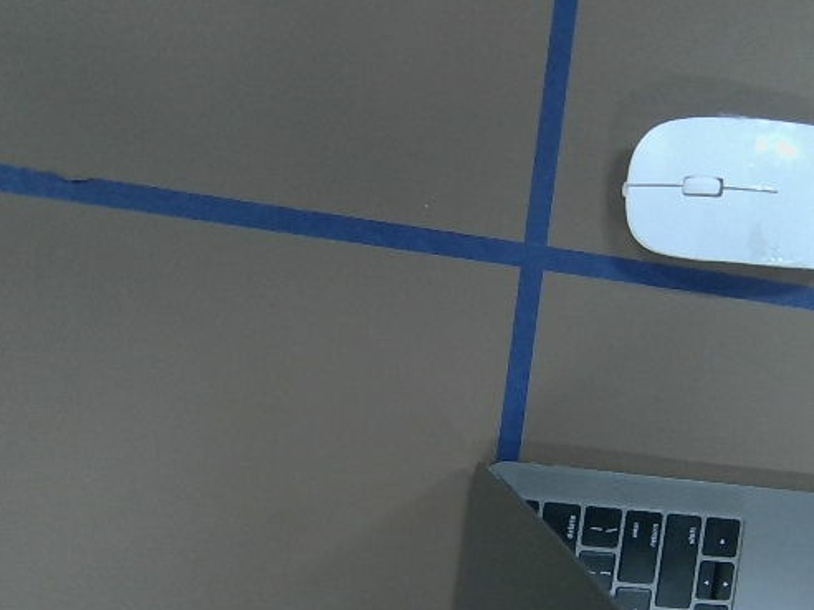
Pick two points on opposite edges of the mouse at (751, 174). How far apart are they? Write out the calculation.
Real size: about 5.8 cm
Endpoints: (744, 264), (756, 119)
Apparent size = sqrt((756 - 744)^2 + (264 - 119)^2) = 145 px
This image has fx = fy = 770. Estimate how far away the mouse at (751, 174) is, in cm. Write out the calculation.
Distance = focal length * real size / apparent size = 770 * 5.8 / 145 = 30.8 cm
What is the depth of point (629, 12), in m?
0.318
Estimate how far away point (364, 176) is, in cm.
30.4
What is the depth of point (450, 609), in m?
0.326
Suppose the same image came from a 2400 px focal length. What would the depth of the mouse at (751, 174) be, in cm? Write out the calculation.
Distance = focal length * real size / apparent size = 2400 * 5.8 / 145 = 96.0 cm
